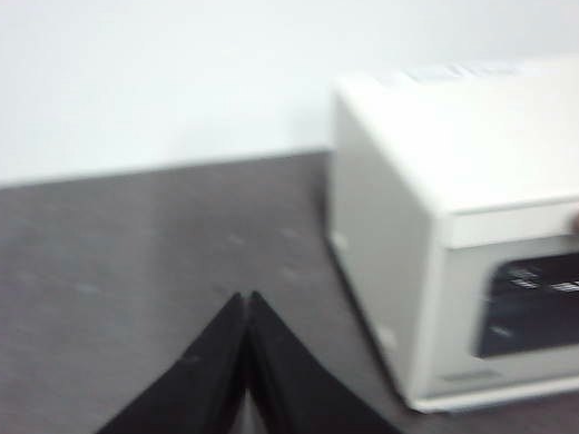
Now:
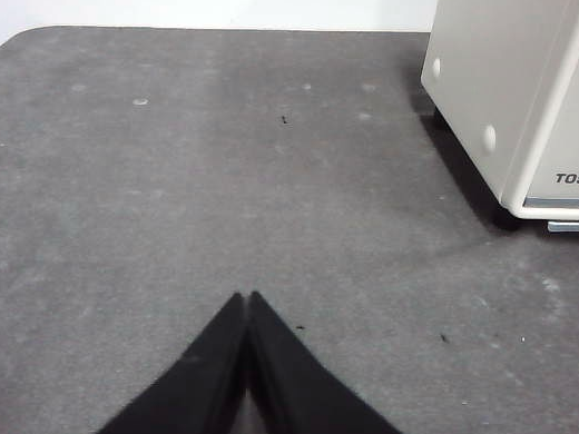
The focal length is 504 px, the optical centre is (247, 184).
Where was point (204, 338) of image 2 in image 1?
on the gripper
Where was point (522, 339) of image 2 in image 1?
out of view
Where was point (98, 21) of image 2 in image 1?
[35, 181]
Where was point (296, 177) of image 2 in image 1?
hidden
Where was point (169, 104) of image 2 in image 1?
[116, 286]
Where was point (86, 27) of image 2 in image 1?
[23, 187]
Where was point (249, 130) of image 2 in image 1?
[192, 311]
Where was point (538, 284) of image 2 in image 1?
out of view
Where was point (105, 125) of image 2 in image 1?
[60, 327]
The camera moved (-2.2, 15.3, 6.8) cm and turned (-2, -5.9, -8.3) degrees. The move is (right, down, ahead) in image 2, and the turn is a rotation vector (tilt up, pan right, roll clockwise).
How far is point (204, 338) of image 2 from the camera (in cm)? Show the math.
Match in image 1: it moves with the camera, so can't triangulate
Estimated depth ≈ 9.7 cm
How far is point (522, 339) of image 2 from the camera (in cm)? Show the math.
Match in image 1: out of view, so can't triangulate
Estimated depth ≈ 26.2 cm
